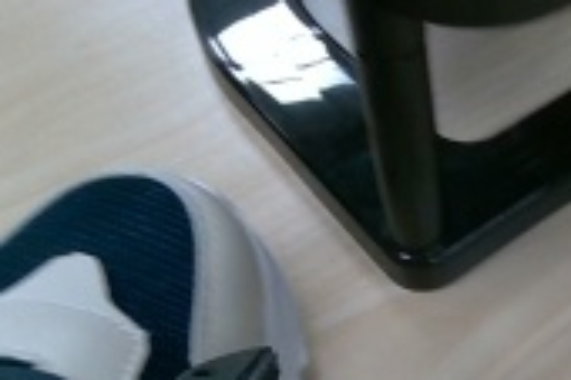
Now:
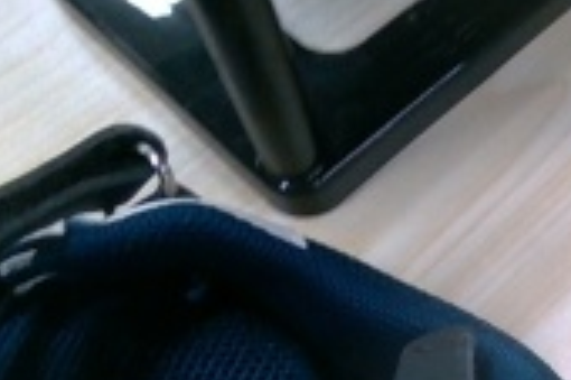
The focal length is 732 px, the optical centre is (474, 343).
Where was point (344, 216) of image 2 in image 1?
[454, 294]
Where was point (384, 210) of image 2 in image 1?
[494, 292]
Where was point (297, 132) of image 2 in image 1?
[428, 207]
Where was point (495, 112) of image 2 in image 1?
out of view
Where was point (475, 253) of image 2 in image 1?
out of view
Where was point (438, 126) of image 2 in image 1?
[555, 218]
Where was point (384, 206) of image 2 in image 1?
[497, 288]
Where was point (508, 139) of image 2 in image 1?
out of view
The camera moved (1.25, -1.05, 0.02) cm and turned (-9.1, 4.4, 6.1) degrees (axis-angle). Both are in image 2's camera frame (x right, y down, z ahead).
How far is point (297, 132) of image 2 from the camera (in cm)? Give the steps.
In image 1: (428, 207)
Lens distortion: small
With the camera's turn undone = (428, 207) rotated by (9.1, -4.4, -6.1) degrees = (347, 90)
Disparity in x = 347 − 297 = 50 px
Pixels from centre = 347 − 474 = -127 px
Depth = (focal length × move right − pixels from centre × move ahead) ÷ disparity = (732 × 1.25 − (-127) × 0.02) ÷ 50 = (915 − (-2.54)) ÷ 50 = 917.54 ÷ 50 = 18.4 cm
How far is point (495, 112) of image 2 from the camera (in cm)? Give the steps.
In image 1: out of view, so can't triangulate
Depth by eye ≈ 21.5 cm
